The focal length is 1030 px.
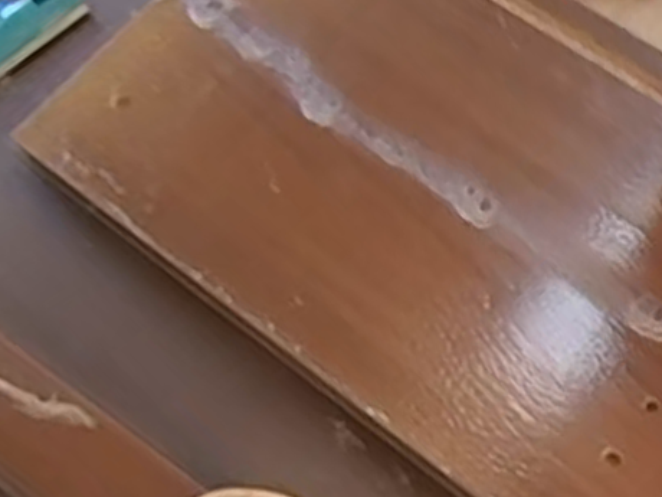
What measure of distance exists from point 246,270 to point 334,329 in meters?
0.054

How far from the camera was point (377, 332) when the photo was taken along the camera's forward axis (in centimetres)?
51.2

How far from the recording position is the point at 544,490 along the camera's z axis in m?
0.460

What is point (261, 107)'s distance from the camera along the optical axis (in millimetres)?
573

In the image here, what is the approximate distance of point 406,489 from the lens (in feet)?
1.736

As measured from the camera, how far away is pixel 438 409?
48.8 centimetres

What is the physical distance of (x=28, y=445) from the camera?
57.4 centimetres

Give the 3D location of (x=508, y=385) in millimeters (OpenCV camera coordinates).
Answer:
(85, 65, 486)

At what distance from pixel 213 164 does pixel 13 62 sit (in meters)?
0.177

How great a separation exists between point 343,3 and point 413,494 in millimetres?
273

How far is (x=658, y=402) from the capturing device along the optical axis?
46.6 cm

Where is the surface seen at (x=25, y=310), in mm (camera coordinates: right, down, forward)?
(-165, 36, 622)

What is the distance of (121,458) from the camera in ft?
1.830

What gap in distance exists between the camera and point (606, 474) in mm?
458

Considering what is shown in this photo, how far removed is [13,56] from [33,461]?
0.807 feet

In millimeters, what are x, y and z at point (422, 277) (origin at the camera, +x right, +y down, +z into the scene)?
(47, 15, 520)

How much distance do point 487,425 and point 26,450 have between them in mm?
246
